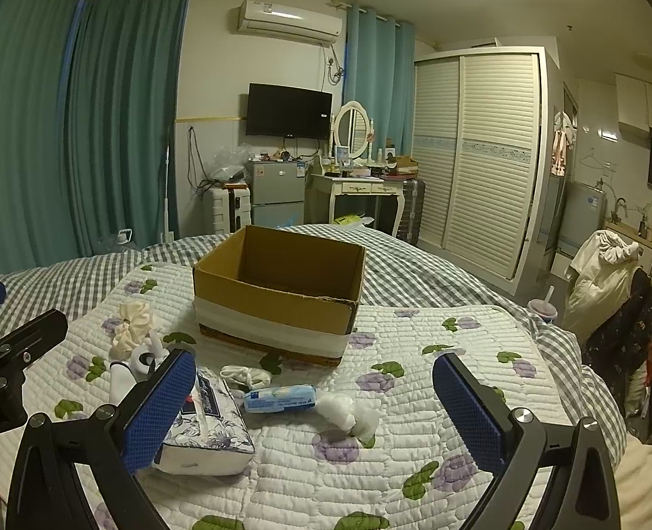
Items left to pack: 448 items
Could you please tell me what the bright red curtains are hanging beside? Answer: The curtains are teal, not red.
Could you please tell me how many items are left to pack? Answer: 448 items
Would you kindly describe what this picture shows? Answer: Two black gripper jaws reach over a bed in a furnished room, where an open cardboard box and several small items lie on a floral quilt.
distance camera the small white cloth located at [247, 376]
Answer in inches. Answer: Roughly 12.1 inches
